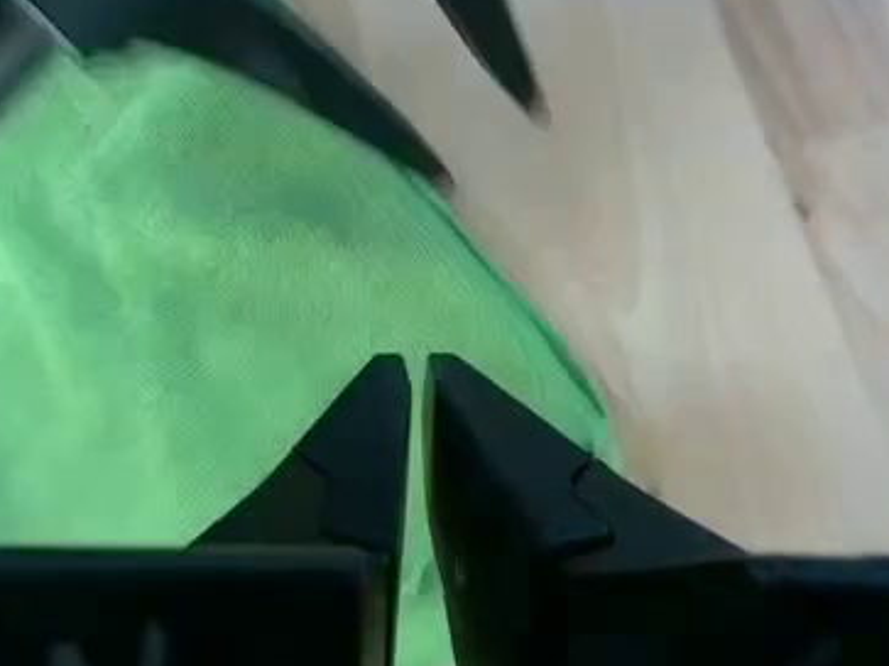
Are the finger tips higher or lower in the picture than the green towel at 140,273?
Lower
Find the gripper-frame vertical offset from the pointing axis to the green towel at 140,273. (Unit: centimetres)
Down: 3.6 centimetres
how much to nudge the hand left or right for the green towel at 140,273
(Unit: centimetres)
Left: 7.5 centimetres
